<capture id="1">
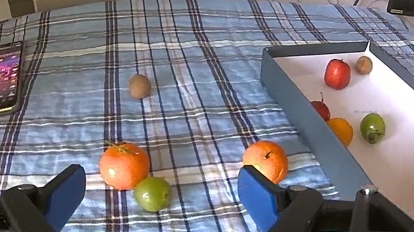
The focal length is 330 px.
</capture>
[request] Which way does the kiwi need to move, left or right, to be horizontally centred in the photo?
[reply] right
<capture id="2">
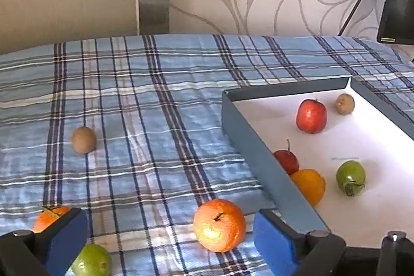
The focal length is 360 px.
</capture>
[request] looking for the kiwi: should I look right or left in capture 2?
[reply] left
